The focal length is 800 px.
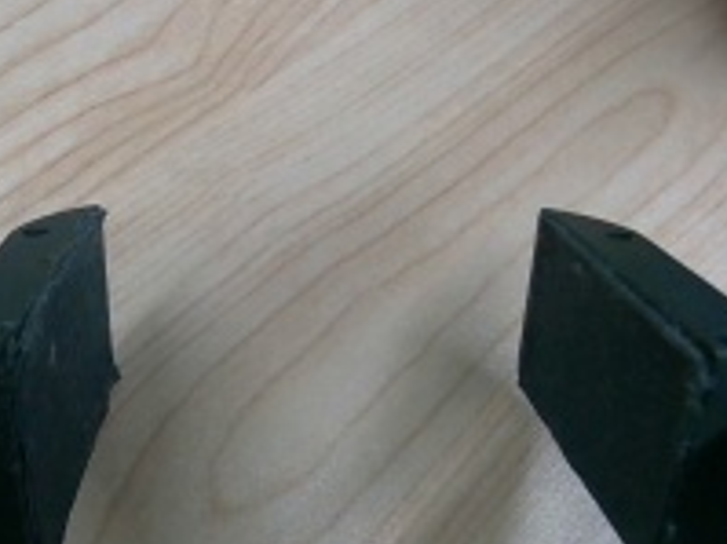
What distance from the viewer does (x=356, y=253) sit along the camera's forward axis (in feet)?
0.40

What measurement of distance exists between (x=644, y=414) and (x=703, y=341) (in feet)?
0.04

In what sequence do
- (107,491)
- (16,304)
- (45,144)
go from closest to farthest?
(16,304) → (107,491) → (45,144)

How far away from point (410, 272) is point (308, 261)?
0.01 m

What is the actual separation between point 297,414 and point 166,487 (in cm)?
2.0

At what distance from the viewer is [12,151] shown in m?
0.12

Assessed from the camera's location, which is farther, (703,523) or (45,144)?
(45,144)

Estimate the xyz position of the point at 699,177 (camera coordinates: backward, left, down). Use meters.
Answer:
(-0.139, -0.055, -0.016)

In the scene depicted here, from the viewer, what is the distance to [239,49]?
0.14 meters

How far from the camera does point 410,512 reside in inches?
4.08

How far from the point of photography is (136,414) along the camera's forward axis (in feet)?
0.34

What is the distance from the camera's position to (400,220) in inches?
4.91

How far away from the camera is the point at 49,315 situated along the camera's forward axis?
2.86 inches

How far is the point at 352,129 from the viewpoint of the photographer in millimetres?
131

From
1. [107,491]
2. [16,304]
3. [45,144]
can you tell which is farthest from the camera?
[45,144]

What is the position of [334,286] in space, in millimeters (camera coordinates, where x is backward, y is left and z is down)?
(-117, 5, 2)

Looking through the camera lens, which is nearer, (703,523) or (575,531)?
(703,523)

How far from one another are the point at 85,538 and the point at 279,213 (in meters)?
0.06

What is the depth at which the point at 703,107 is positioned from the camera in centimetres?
14.7

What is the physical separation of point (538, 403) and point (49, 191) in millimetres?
77

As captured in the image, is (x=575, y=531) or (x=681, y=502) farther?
(x=575, y=531)

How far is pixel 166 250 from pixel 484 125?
0.06 metres

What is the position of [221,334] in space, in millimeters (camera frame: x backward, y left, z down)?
(-111, 20, 9)
